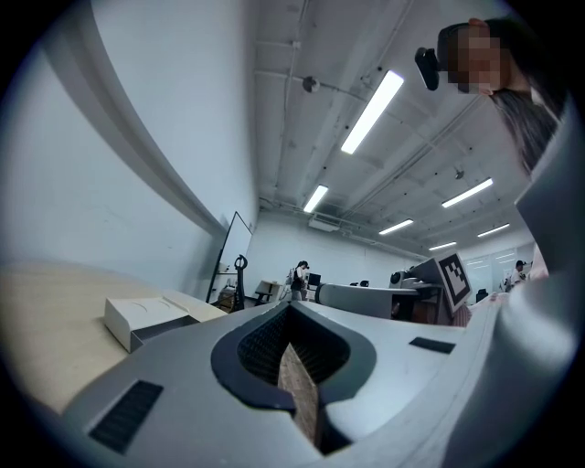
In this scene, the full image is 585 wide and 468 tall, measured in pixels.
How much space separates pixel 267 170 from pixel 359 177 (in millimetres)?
2138

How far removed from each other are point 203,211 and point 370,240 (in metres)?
5.261

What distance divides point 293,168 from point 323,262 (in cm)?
308.3

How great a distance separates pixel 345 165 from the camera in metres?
2.685

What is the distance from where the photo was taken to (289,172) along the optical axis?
10.130ft

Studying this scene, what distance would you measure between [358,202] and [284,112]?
3.118 meters

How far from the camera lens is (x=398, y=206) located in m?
3.557

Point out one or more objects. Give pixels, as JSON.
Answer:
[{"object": "box", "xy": [137, 316]}]

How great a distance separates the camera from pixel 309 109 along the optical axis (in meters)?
1.693

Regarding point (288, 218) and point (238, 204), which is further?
point (288, 218)

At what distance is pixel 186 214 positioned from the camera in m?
1.192

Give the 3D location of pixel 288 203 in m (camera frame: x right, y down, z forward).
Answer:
(-0.079, -0.839, 4.159)

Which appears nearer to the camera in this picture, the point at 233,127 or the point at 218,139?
the point at 218,139

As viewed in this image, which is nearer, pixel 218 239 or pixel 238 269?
pixel 238 269

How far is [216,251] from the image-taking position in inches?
86.41

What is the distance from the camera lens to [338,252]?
15.374ft

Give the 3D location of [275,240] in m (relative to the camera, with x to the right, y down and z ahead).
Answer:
(-0.496, 0.328, 4.400)

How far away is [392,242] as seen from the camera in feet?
16.341
